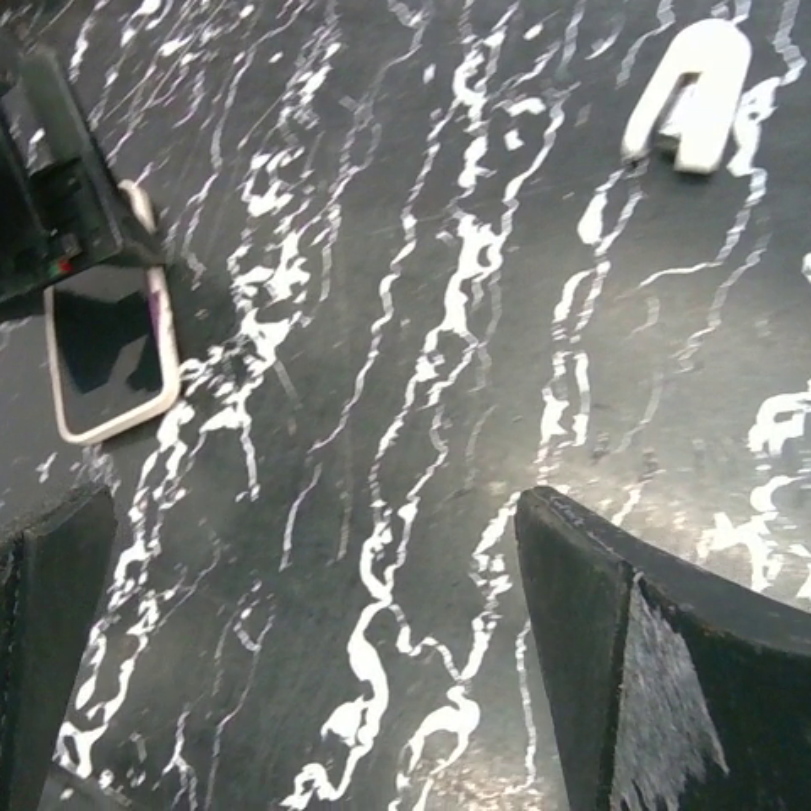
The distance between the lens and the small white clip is 33 cm.
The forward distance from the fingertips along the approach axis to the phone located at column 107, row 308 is 23 cm.
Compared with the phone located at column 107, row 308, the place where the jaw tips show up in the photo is lower.
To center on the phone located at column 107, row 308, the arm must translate left.
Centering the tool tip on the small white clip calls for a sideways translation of 17 cm to the right.
